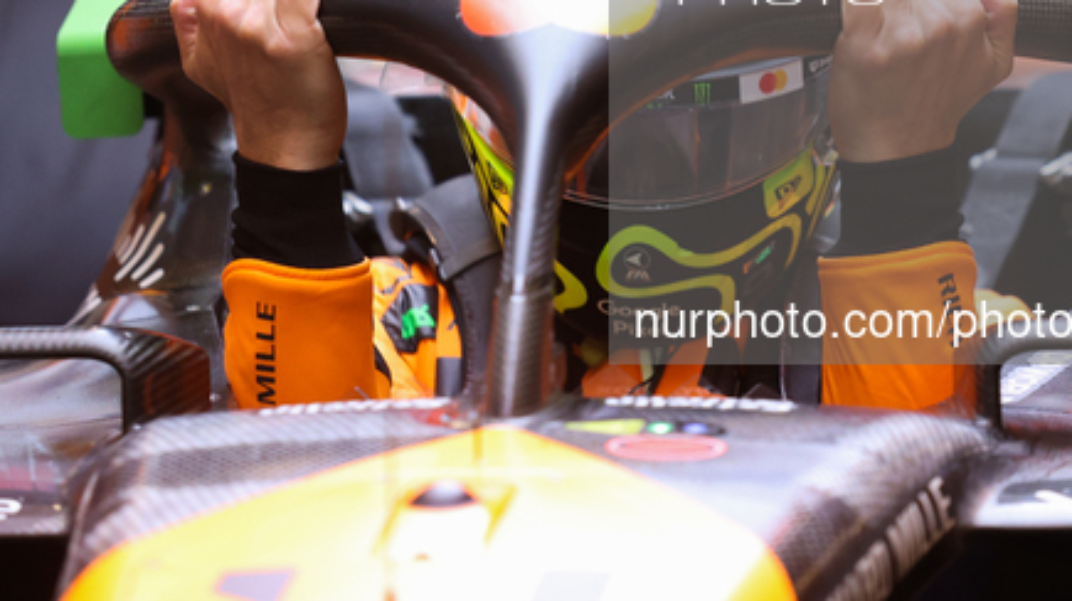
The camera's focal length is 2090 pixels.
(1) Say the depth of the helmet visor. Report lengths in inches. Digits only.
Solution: 42.4
